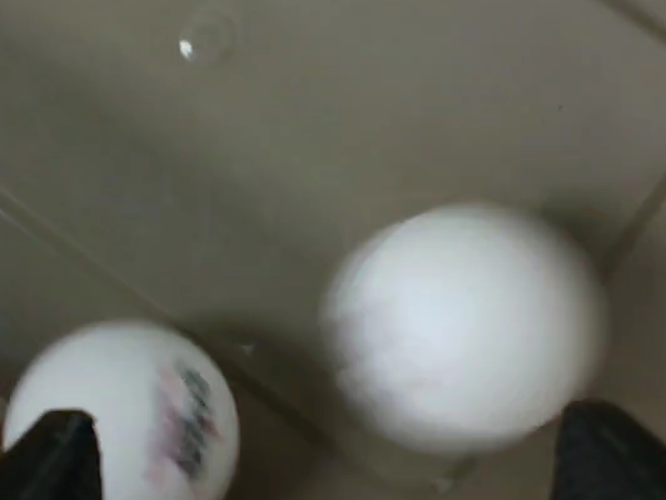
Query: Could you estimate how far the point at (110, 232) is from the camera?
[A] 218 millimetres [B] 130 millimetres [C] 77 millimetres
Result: [A] 218 millimetres
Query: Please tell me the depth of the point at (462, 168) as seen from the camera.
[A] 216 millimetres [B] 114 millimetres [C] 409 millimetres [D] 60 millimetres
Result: [A] 216 millimetres
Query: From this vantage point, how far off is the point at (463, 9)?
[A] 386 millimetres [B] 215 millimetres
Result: [B] 215 millimetres
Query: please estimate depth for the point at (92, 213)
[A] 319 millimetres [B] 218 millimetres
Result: [B] 218 millimetres
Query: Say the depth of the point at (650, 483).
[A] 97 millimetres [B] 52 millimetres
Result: [A] 97 millimetres
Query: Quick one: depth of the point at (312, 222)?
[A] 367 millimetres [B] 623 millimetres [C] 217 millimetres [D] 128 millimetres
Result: [C] 217 millimetres
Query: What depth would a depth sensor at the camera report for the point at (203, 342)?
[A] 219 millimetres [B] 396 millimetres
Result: [A] 219 millimetres
